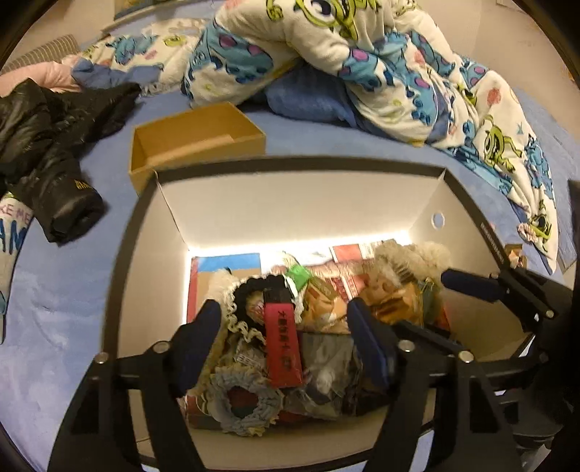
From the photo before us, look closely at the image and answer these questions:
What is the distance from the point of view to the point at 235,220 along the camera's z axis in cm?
22.2

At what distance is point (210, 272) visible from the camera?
0.232 m

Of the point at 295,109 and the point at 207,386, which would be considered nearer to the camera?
the point at 207,386

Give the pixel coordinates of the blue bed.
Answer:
(57, 297)

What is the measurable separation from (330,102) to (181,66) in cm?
67.6

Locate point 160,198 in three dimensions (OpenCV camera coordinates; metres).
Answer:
(-0.110, -0.040, 0.174)

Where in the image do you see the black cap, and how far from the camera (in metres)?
[278,295], 0.177 metres

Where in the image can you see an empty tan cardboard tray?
(195, 145)

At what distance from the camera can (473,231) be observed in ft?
0.551

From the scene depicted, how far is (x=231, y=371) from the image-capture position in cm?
14.7

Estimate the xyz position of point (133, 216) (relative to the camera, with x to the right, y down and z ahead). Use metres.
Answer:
(-0.107, -0.018, 0.131)

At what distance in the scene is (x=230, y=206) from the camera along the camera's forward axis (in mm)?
205

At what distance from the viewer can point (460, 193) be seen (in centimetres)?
18.0

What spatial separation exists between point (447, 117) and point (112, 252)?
2.548 feet

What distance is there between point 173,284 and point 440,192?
0.307m

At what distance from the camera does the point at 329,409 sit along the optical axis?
0.122 meters

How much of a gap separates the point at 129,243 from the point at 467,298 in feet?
1.028

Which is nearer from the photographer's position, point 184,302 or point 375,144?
point 184,302

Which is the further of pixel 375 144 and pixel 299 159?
pixel 375 144

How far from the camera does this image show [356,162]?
0.185m
